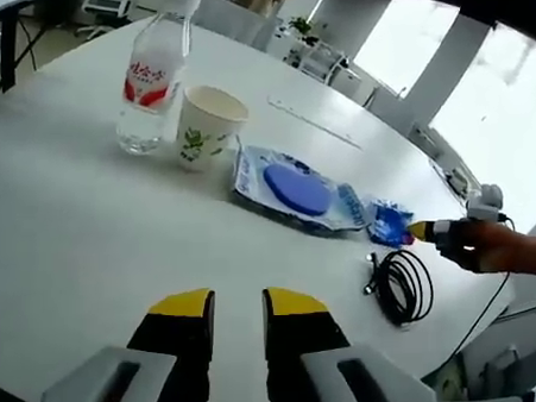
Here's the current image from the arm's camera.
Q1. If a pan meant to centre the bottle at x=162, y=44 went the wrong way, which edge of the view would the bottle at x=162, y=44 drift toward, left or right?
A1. Left

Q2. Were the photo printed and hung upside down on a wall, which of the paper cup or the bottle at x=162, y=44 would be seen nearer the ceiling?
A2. The paper cup

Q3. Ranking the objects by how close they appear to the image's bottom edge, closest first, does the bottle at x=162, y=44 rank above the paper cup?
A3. No

